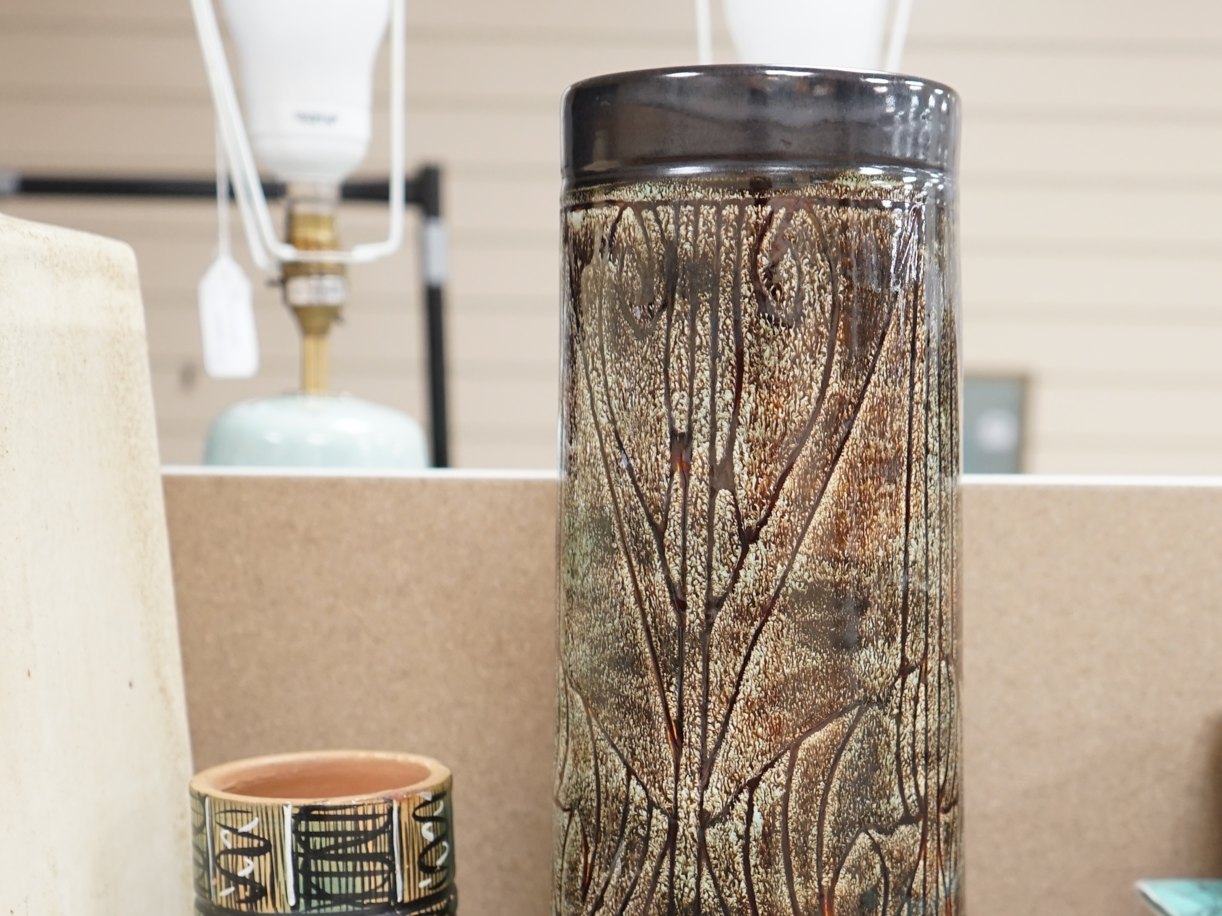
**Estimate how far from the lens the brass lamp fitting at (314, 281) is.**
0.834 m

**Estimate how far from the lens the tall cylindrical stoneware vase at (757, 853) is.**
0.609 m

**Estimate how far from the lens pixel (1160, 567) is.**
0.786 m

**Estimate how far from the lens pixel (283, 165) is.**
0.823 m

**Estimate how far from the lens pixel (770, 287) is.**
0.586 m

